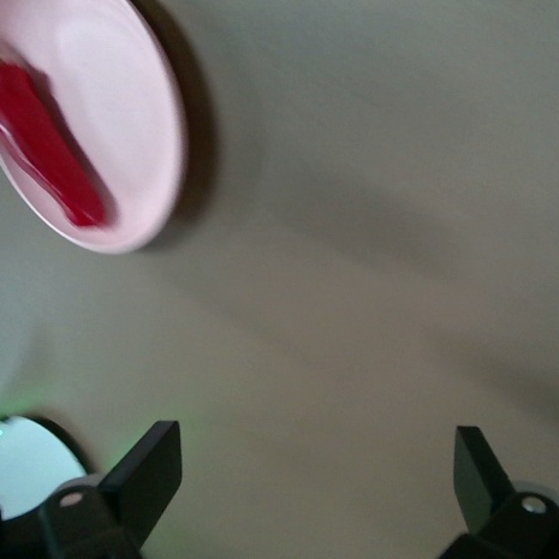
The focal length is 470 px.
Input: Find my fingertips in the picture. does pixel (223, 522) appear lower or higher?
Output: In the picture, pixel (223, 522) appears lower than the fingertips.
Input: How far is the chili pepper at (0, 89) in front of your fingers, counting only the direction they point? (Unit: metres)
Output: Around 0.183m to go.
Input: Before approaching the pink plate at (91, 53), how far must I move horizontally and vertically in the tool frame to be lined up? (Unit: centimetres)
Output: Shift 16.9cm left and 20.3cm up.
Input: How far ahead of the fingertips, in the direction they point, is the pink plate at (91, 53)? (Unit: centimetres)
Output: Approx. 17.8cm.
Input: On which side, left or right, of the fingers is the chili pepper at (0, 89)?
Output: left
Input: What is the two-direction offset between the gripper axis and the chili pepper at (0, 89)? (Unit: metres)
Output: Move the gripper 0.239m left and 0.180m up.
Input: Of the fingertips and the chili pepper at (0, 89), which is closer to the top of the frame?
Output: The chili pepper at (0, 89) is closer to the top edge than the fingertips.
